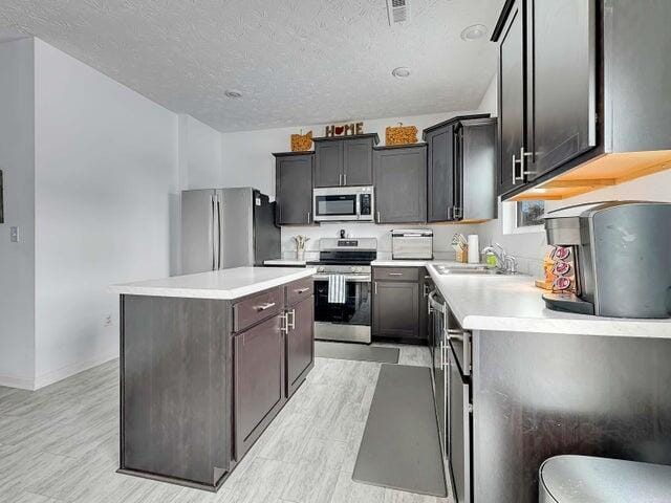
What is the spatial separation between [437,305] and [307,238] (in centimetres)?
283

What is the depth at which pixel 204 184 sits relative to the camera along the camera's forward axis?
471 centimetres

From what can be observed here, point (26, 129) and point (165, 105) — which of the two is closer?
point (26, 129)

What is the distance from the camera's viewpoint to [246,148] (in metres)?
4.96

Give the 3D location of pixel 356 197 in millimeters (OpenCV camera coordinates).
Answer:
(262, -659, 4129)

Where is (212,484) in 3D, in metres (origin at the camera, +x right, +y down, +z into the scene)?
(-0.57, 1.08, 1.56)

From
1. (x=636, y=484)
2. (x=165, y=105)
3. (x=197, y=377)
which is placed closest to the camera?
(x=636, y=484)

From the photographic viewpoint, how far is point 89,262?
3119 millimetres

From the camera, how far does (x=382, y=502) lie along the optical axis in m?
1.48

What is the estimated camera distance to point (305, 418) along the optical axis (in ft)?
7.15

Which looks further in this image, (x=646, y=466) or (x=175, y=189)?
(x=175, y=189)

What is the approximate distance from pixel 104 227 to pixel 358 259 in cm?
278

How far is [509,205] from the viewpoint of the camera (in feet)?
9.97

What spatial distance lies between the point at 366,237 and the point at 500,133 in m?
2.68

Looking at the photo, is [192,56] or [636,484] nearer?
[636,484]

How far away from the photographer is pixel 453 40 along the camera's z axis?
2668 millimetres

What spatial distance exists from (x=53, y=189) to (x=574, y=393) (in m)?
3.67

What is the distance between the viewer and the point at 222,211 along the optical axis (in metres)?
4.04

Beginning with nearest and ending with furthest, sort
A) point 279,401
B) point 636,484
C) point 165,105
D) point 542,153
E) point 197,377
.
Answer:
point 636,484 < point 542,153 < point 197,377 < point 279,401 < point 165,105

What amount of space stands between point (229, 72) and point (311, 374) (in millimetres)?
2876

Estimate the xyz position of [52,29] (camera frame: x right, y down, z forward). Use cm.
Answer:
(-214, -168, 256)

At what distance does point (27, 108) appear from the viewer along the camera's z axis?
268 cm

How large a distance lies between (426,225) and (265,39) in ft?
8.92
